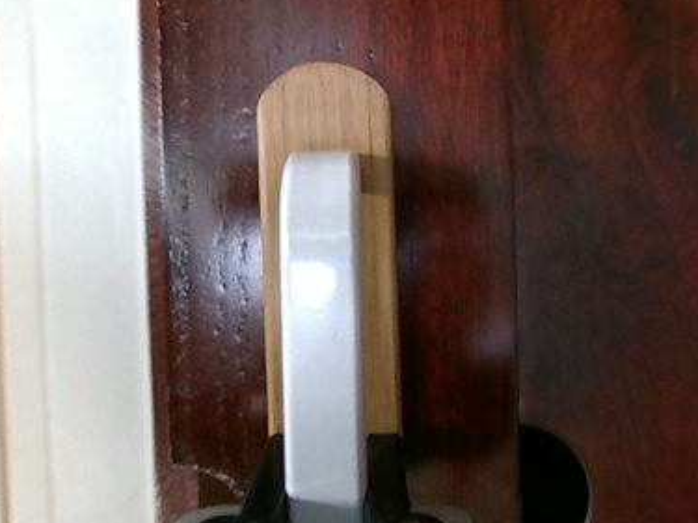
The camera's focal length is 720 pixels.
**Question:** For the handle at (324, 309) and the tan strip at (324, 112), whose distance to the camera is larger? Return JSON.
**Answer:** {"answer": "tan strip"}

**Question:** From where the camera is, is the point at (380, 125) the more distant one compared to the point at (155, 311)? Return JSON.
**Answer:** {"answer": false}

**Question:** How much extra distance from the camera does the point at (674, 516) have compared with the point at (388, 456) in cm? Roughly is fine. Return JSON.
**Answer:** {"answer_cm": 4}

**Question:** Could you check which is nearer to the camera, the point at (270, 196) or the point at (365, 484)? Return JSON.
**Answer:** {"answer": "point at (365, 484)"}

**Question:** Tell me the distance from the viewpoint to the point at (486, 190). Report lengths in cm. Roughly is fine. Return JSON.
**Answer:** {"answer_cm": 17}

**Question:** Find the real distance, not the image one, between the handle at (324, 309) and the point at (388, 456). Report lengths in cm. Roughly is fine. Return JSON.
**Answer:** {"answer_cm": 3}

